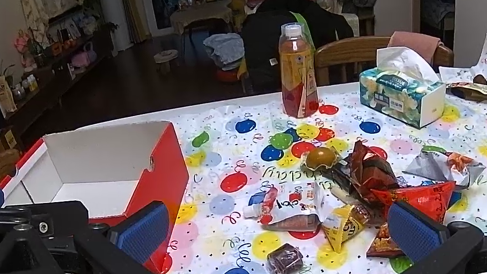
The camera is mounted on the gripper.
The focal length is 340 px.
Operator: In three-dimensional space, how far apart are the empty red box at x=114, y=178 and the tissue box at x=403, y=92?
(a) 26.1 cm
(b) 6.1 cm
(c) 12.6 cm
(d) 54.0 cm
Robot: (d)
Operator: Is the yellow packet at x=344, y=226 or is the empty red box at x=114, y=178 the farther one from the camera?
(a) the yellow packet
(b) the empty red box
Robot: (b)
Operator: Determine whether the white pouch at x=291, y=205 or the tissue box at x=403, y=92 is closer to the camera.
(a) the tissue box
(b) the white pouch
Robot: (b)
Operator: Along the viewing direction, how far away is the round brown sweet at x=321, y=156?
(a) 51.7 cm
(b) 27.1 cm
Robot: (a)
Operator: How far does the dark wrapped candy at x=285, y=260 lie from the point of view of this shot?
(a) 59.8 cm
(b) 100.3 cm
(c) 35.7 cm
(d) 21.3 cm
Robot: (c)
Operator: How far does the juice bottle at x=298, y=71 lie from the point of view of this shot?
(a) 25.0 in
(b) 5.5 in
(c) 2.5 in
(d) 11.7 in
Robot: (a)
